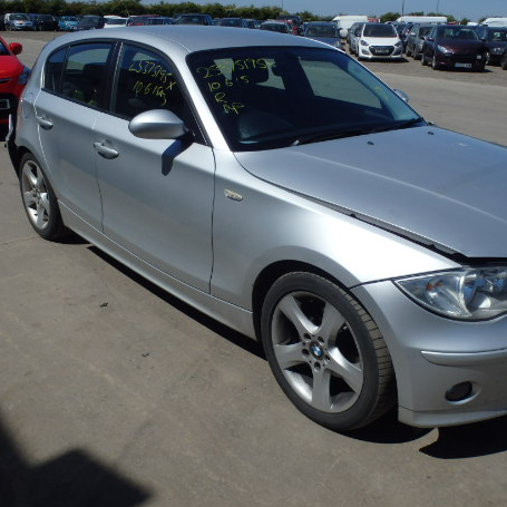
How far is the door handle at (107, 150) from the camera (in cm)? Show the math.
Opposite edges: (93, 143), (118, 157)
Physical span ≈ 13.9 cm
Span in the image = √((118 - 93)² + (157 - 143)²) = 29 px
Focal length ≈ 580 px
Distance from the camera = focal length × physical span / span in the image = 580 × 13.9 / 29 = 278.0 cm
